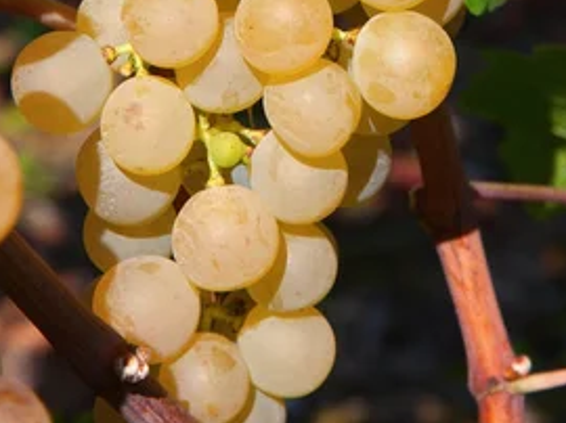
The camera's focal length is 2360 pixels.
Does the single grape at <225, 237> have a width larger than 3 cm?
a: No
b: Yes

a: No

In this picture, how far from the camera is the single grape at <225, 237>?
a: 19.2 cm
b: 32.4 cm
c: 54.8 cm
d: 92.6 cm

b: 32.4 cm

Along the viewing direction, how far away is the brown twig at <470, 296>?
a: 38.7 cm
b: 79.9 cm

a: 38.7 cm

